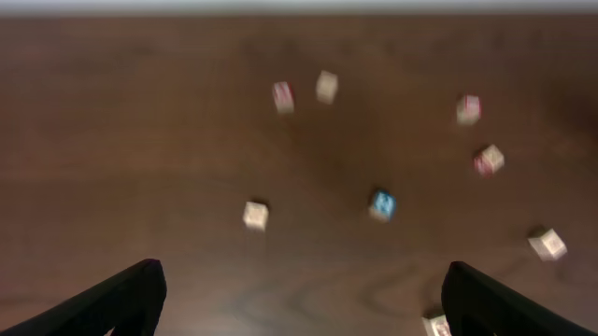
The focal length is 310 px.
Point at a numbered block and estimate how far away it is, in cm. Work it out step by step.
Location: (383, 205)
Endpoints: (372, 200), (393, 211)
Size in pixels = √((393 - 372)² + (211 - 200)²) = 24 px
Actual size ≈ 3.8 cm
Distance from the camera = focal length × actual size / size in pixels = 310 × 3.8 / 24 = 49.1 cm
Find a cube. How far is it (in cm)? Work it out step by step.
Location: (547, 243)
Endpoints: (537, 252), (559, 237)
Size in pixels = √((559 - 537)² + (252 - 237)²) = 27 px
Actual size ≈ 4.2 cm
Distance from the camera = focal length × actual size / size in pixels = 310 × 4.2 / 27 = 48.2 cm
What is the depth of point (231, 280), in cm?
46.9
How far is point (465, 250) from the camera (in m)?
0.504
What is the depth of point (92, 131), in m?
0.526
